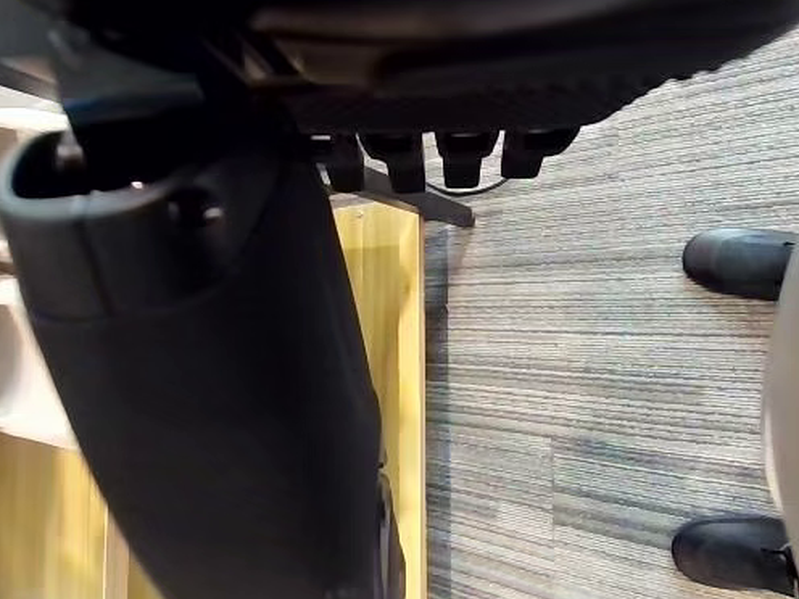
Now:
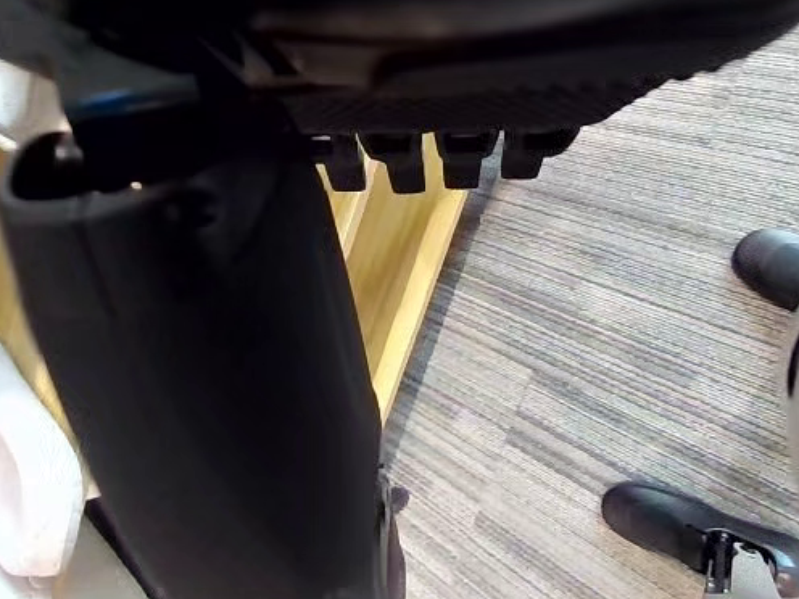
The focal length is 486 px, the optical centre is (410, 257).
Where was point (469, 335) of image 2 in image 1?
[478, 424]
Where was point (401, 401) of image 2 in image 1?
[437, 516]
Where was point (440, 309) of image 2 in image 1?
[441, 407]
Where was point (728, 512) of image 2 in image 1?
hidden
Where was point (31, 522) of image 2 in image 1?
out of view
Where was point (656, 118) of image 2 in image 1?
[565, 167]
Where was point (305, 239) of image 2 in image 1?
on the gripper
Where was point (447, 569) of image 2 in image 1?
out of view
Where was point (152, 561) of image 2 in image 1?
on the gripper
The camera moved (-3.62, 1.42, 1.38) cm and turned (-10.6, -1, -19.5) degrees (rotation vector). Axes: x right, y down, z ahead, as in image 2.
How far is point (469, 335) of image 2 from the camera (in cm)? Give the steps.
In image 1: (478, 424)
Lens distortion: small
With the camera's turn undone = (478, 424) rotated by (10.6, 1, 19.5) degrees = (441, 344)
Disparity in x = 441 - 469 = -28 px
Pixels from centre = 441 - 410 = 31 px
Depth = (focal length * move right - pixels from centre * move ahead) / disparity = (486 * (-3.62) - 31 * 1.38) / (-28) = (-1759.32 - 42.78) / (-28) = -1802.1 / (-28) = 64.4 cm
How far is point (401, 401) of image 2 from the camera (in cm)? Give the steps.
In image 1: (437, 516)
Lens distortion: small
With the camera's turn undone = (437, 516) rotated by (10.6, 1, 19.5) degrees = (376, 407)
Disparity in x = 376 - 401 = -25 px
Pixels from centre = 376 - 410 = -34 px
Depth = (focal length * move right - pixels from centre * move ahead) / disparity = (486 * (-3.62) - (-34) * 1.38) / (-25) = (-1759.32 - (-46.92)) / (-25) = -1712.4 / (-25) = 68.5 cm
